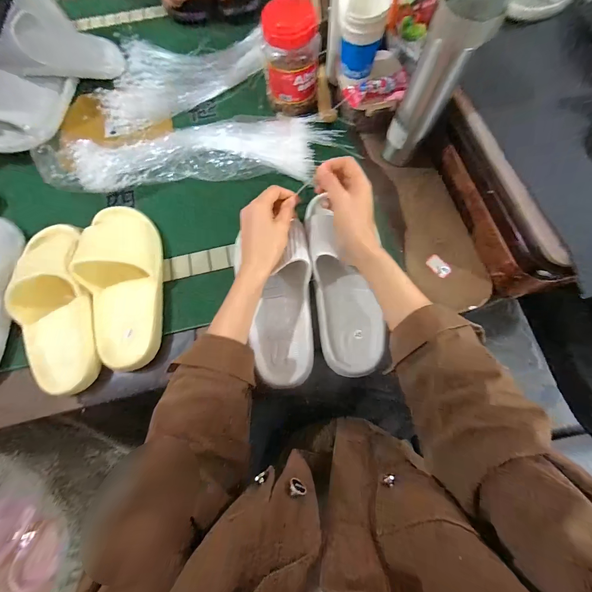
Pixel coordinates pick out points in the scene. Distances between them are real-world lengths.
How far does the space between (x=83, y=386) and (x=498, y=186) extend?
62.7 cm

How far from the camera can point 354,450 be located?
32.8cm

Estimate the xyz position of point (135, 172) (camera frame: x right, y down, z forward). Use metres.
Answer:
(-0.275, -0.211, 0.478)

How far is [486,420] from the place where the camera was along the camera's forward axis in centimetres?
25.8

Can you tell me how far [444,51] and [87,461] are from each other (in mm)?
888

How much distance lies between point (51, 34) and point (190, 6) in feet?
0.983

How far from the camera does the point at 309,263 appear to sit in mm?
377

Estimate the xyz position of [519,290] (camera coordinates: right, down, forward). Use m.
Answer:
(0.342, -0.009, 0.428)

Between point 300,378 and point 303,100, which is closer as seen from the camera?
point 300,378

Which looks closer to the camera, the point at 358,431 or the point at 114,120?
the point at 358,431

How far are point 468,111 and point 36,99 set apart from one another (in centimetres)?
76.0

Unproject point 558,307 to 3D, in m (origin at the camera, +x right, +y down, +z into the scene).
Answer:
(0.672, 0.029, 0.715)

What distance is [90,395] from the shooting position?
39.7cm

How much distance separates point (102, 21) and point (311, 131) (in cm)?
61.9

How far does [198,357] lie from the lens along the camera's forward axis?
31.1cm

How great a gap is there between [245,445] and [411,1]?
0.627 m

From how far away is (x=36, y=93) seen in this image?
52.8 cm

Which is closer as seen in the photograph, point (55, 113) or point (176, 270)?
point (176, 270)

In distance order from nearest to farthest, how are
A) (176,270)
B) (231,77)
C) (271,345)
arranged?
(271,345) → (176,270) → (231,77)

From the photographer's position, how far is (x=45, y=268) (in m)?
0.407

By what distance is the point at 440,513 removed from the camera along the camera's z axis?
0.741 feet

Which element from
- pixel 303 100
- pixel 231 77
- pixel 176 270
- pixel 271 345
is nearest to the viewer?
pixel 271 345

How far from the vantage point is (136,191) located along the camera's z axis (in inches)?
19.23
